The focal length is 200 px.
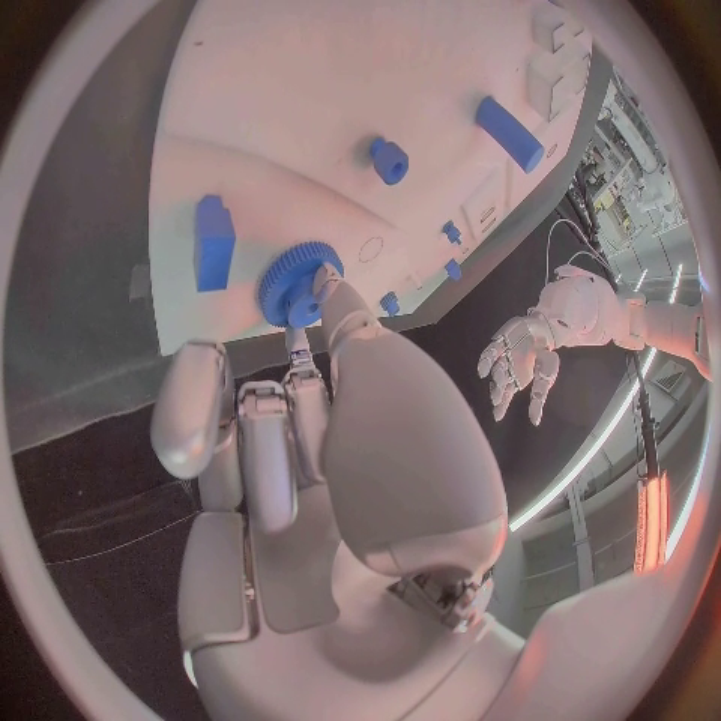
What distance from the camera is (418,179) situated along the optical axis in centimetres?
10.6

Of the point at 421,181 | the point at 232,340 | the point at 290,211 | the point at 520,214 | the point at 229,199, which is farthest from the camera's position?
the point at 520,214

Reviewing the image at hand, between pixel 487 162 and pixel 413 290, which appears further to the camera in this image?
pixel 413 290

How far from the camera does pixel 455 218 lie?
18.1cm

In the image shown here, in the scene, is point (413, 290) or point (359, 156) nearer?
point (359, 156)

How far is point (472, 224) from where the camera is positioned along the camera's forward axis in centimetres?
19.9

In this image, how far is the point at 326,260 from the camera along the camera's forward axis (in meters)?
0.117

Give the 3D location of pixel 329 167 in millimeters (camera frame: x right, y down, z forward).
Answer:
(-10, -66, 72)

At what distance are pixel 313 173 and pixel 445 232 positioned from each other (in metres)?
0.171

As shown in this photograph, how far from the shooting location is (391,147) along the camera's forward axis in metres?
0.064

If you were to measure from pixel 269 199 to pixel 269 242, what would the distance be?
0.022 meters

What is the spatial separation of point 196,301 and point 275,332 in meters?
0.085

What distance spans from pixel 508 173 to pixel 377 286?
0.610 feet

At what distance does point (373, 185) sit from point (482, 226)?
20.9 centimetres

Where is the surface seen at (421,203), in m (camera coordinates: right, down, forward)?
(0.051, -0.094, 0.131)

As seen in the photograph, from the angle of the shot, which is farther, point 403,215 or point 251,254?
point 403,215

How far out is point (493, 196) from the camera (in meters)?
0.171

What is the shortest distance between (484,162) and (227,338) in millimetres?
242

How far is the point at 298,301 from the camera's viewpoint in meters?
0.113

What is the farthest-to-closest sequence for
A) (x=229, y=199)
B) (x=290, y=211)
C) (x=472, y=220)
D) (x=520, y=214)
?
(x=520, y=214) > (x=472, y=220) > (x=290, y=211) > (x=229, y=199)

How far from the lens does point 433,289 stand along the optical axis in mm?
350

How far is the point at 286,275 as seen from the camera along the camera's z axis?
0.347 ft

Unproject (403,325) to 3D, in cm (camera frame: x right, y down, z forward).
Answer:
(10.9, -6.1, 43.9)
